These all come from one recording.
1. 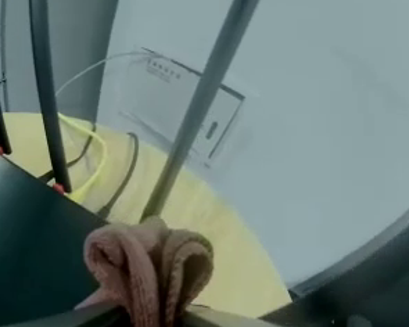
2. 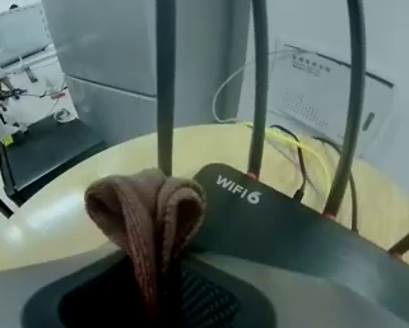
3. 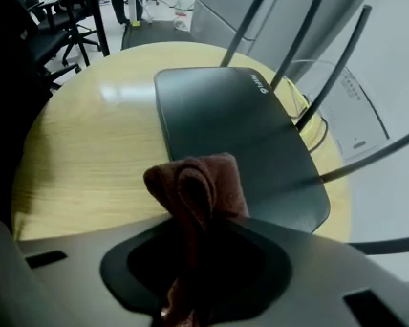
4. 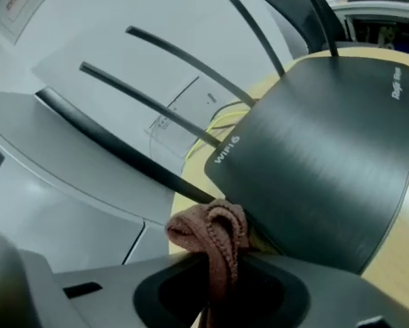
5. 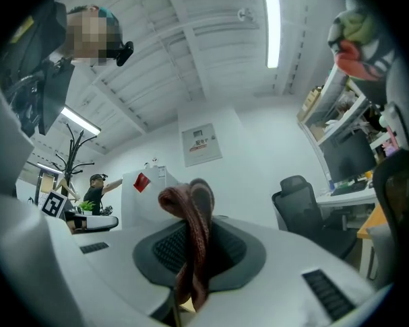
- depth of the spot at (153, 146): 179.5 centimeters
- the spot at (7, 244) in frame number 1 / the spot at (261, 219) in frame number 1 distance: 60.5 centimeters
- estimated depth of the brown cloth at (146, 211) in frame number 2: 8.7 centimeters
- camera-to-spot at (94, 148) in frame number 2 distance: 61.2 centimeters
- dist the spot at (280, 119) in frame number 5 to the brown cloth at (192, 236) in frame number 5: 206.0 centimeters
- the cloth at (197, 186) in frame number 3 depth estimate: 9.7 centimeters
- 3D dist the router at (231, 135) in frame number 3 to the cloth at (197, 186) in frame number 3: 8.4 centimeters
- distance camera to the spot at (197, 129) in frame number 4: 16.3 centimeters
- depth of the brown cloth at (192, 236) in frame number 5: 8.5 centimeters
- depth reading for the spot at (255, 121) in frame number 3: 17.0 centimeters
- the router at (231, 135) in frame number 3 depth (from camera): 15.7 centimeters
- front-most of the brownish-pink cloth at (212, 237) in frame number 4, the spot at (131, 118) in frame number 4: The brownish-pink cloth at (212, 237) in frame number 4
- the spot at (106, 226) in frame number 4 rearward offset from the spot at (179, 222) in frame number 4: 22.4 centimeters
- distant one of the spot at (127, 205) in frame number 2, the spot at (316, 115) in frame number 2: The spot at (316, 115) in frame number 2
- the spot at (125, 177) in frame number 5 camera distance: 90.1 centimeters
